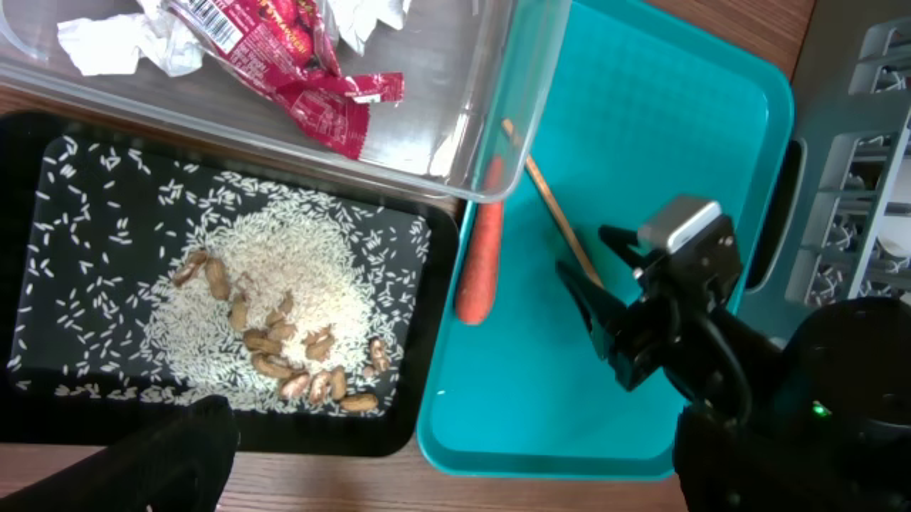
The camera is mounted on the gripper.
Q: If the items were listed from top to bottom as they appear in the image, would the chopstick at [580, 256] come before the red wrapper at [266, 36]?
A: No.
Q: Suppose the image were accidentally flipped left-to-right. On which side of centre would the red wrapper at [266, 36] then be, right or left?
A: Right.
Q: Which side edge of the image, left or right, would the black tray at [43, 420] reach first if pushed sideways along the shortest route out?
A: Left.
